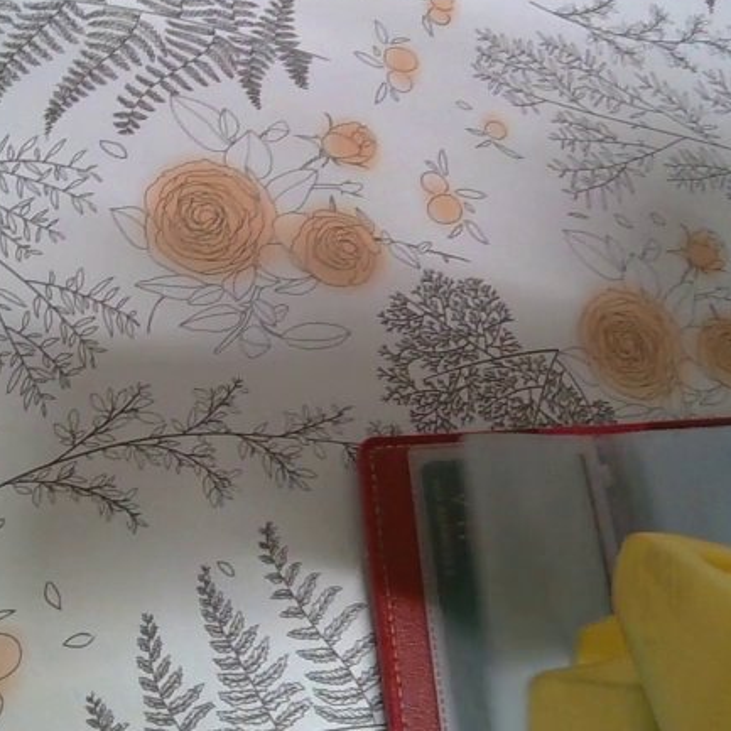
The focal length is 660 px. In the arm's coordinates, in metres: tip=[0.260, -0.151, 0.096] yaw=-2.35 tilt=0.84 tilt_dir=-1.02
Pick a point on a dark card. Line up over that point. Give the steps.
Dark card: pixel (448, 554)
Going straight down, the gripper lands at: (209, 570)
Offset right in the picture ≈ 0.063 m
Offset up in the picture ≈ 0.003 m
Picture right, in the arm's axes = (cos(yaw), sin(yaw)) = (cos(-2.35), sin(-2.35)) = (-0.703, -0.711)
Picture up, in the arm's axes = (-sin(yaw), cos(yaw)) = (0.711, -0.703)
Move = offset right × picture right + offset up × picture up = 0.063 × (-0.703, -0.711) + 0.003 × (0.711, -0.703) = (-0.042, -0.047) m
New position = tip + move = (0.260, -0.151) + (-0.042, -0.047) = (0.218, -0.198) m
Length of the move = √((-0.042)² + (-0.047)²) = 0.063 m
Lined up before the move (within 0.02 m)? 0.063 ≥ 0.02, so no
